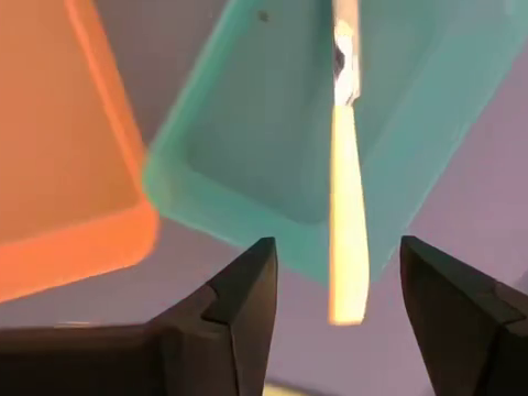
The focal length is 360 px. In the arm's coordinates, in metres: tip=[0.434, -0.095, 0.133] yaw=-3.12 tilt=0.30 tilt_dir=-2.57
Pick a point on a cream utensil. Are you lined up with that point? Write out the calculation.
Cream utensil: at (345, 209)
Going straight down, the gripper lands at: (262, 184)
Gap right in the picture ≈ 0.029 m
Gap up in the picture ≈ -0.002 m
Picture right, in the arm's axes = (cos(yaw), sin(yaw)) = (cos(-3.12), sin(-3.12)) = (-1.000, -0.022)
Picture up, in the arm's axes = (-sin(yaw), cos(yaw)) = (0.022, -1.000)
Move = gap right · picture right + gap up · picture up = 0.029 · (-1.000, -0.022) + (-0.002) · (0.022, -1.000) = (-0.029, 0.001) m
Goal = tip + move = (0.434, -0.095) + (-0.029, 0.001) = (0.405, -0.094) m
Length of the move = √((-0.029)² + 0.001²) = 0.029 m
Lined up (within 0.02 m)? 0.029 ≥ 0.02, so no
